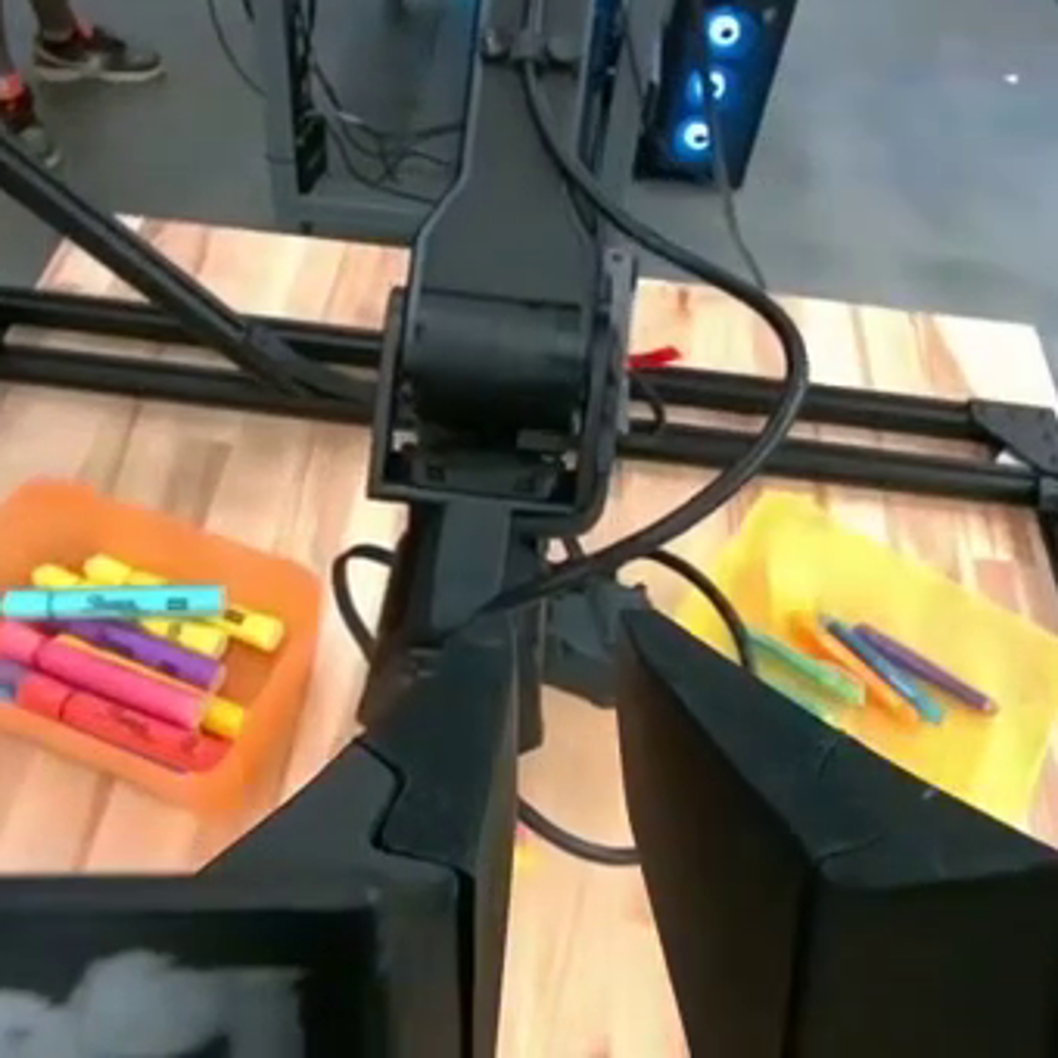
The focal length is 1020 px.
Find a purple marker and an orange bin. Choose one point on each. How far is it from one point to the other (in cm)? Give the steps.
Purple marker: pixel (903, 655), depth ≈ 59.4 cm
Orange bin: pixel (60, 524), depth ≈ 58.1 cm
Gap in the image plane ≈ 49.7 cm
Depth gap = 59.4 − 58.1 = 1.3 cm
Straight-line distance = √(gap in the image plane² + depth gap²) = √(49.7² + 1.3²) = 49.7 cm
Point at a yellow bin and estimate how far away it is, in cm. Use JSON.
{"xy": [798, 564], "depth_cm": 63.5}
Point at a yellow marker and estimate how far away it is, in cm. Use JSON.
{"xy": [247, 623], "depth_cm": 56.3}
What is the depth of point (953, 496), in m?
0.67
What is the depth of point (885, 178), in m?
2.40
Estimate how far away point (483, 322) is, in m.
0.33
